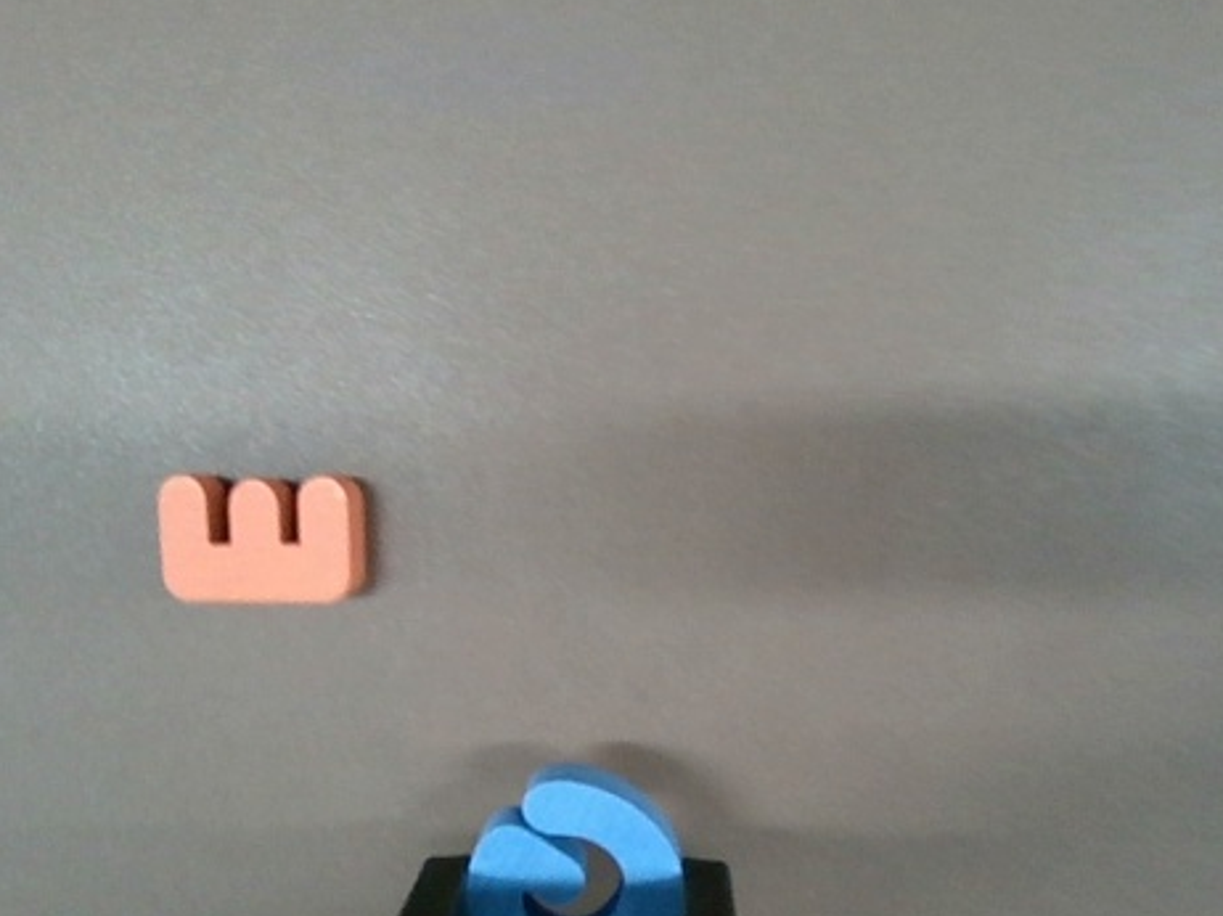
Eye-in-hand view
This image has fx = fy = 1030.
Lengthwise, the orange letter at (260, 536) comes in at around 34 mm.
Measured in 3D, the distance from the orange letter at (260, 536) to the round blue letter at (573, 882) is 74 mm.
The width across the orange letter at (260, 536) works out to 20 mm.
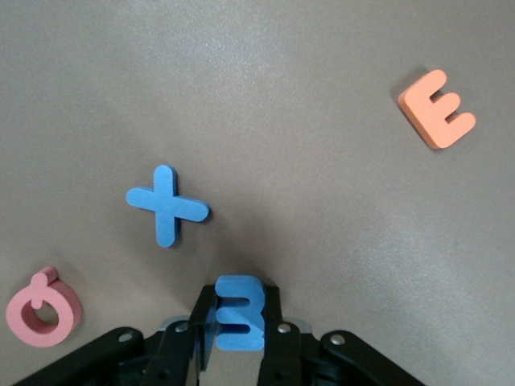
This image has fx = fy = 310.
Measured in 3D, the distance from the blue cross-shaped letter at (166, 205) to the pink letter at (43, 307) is 87 mm.
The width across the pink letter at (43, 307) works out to 35 mm.
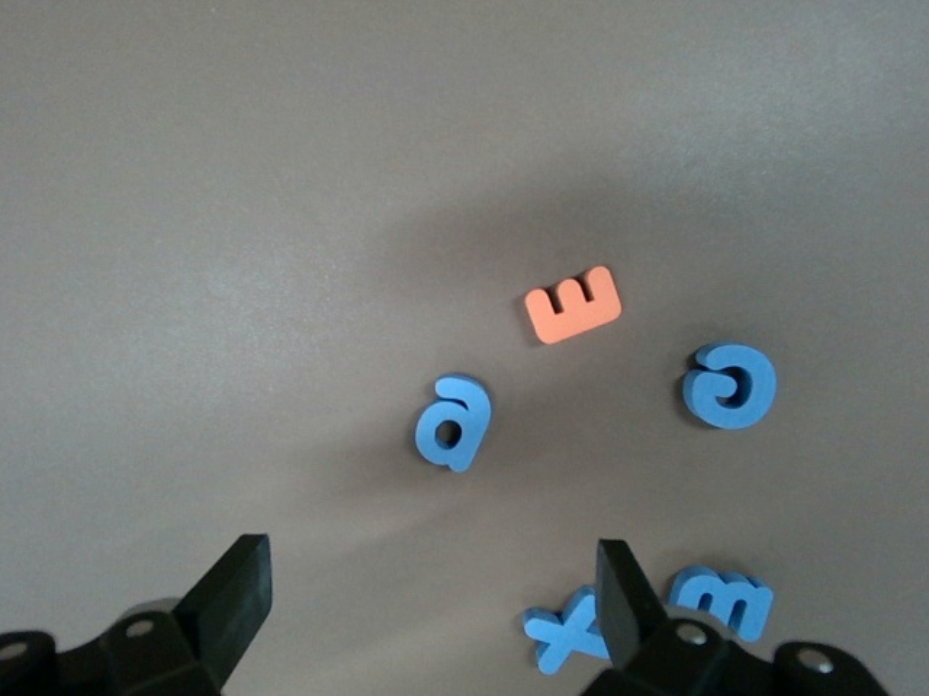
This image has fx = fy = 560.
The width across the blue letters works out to 24 mm.
